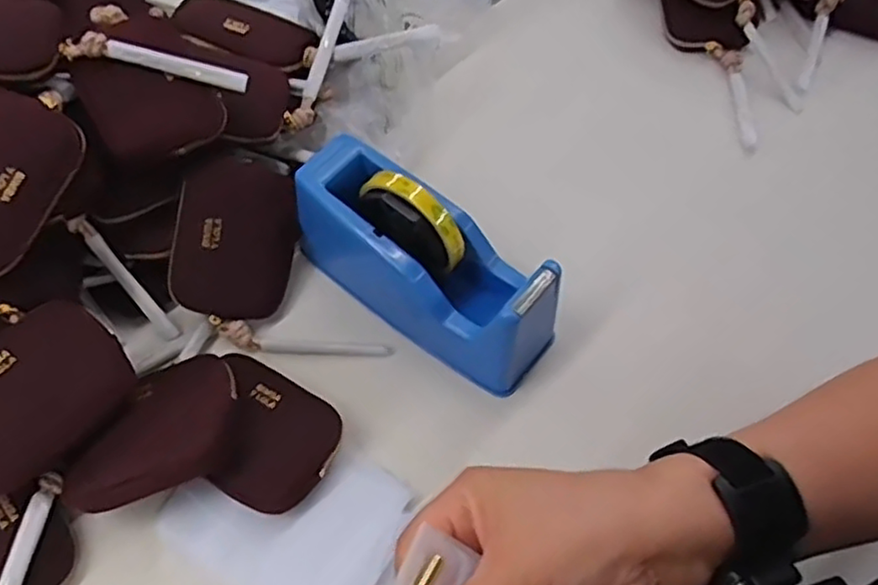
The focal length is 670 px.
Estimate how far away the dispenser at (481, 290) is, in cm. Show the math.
Edge pixels: (295, 179), (553, 340)
Actual size ≈ 21.7 cm
Size in the image = √((553 − 295)² + (340 − 179)²) = 304 px
Distance = focal length × actual size ÷ size in the image = 670 × 21.7 ÷ 304 = 47.8 cm
